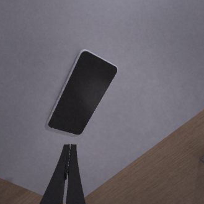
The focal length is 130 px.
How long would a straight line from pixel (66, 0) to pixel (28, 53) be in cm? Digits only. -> 9.0
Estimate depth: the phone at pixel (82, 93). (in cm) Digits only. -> 23.1
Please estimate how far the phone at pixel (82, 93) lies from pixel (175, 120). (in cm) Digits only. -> 25.1
